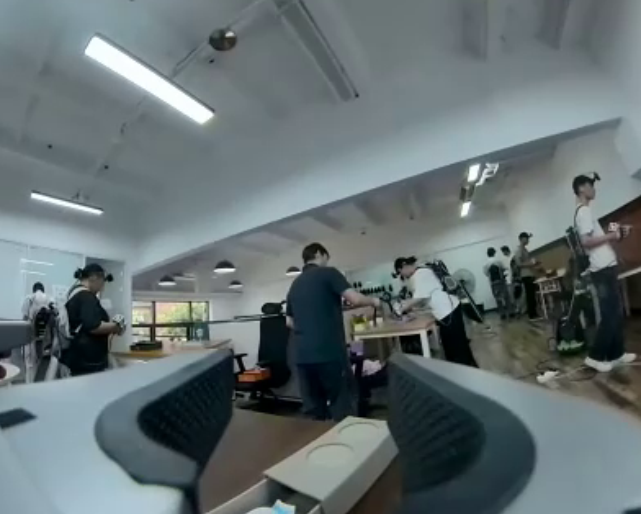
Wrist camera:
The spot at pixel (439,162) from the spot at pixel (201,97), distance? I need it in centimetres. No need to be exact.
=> Around 286 centimetres.
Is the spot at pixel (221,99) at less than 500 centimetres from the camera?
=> Yes
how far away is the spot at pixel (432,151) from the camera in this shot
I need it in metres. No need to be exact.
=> The spot at pixel (432,151) sits about 2.21 metres away.
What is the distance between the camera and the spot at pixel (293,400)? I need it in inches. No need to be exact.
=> 96 inches.
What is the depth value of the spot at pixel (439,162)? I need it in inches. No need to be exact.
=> The depth is 86 inches.
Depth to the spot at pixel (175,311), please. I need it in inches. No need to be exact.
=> About 204 inches from the camera.
